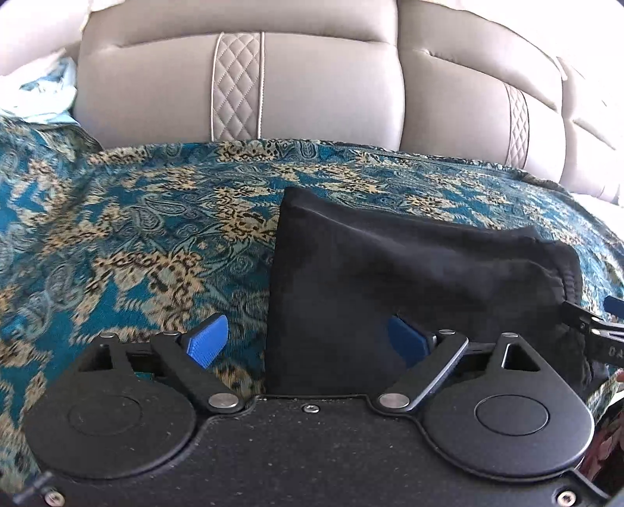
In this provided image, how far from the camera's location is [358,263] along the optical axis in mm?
216

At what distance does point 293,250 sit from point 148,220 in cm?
16.9

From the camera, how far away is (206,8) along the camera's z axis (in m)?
0.38

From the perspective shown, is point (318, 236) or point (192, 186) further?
point (192, 186)

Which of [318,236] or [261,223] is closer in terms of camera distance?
[318,236]

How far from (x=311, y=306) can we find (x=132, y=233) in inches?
7.76

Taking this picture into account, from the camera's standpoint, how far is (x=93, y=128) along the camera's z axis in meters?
0.40

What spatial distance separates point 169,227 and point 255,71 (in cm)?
32.3

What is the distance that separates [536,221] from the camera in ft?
1.17

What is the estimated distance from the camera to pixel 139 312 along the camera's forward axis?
0.18m

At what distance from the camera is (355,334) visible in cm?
18.4

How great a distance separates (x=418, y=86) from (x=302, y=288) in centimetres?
53.2

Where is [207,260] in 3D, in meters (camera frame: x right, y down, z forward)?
(-0.086, 0.012, 0.235)

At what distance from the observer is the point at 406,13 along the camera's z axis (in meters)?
0.47

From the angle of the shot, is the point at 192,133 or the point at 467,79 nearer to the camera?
the point at 192,133

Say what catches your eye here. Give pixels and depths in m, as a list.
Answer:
- teal patterned bedspread [137,242]: 0.244 m
- black pants [410,273]: 0.210 m

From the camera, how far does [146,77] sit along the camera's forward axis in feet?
1.29

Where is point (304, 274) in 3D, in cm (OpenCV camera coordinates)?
(-0.4, 2.1, 21.1)
